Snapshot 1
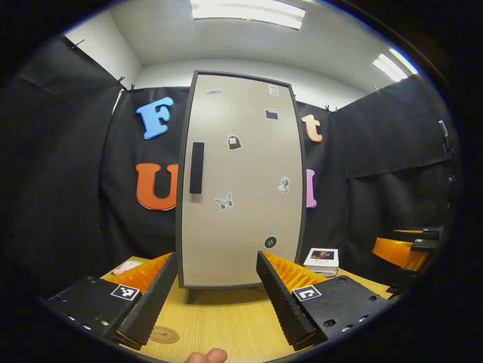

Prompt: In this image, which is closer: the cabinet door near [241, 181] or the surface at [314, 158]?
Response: The cabinet door near [241, 181]

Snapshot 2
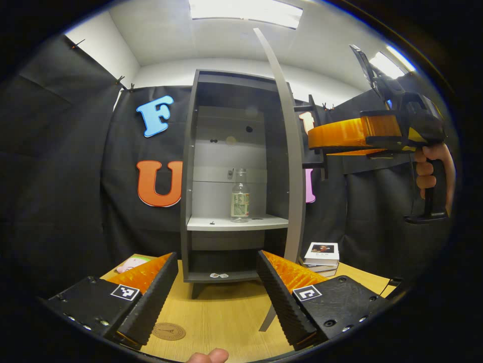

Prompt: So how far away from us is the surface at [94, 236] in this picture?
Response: About 21.8 inches

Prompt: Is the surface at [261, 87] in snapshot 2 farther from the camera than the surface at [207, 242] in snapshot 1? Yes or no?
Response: Yes

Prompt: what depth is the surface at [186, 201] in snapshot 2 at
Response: About 16.3 inches

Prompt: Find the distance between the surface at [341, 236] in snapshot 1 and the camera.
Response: About 35.8 inches

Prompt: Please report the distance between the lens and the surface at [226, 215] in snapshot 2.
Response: About 27.1 inches

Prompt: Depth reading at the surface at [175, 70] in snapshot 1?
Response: About 43.3 inches

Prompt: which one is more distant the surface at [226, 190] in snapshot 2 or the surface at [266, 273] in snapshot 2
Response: The surface at [226, 190] in snapshot 2

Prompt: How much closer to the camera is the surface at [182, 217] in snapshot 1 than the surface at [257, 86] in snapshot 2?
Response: 5.2 inches

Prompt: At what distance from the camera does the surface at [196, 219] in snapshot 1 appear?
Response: About 15.1 inches

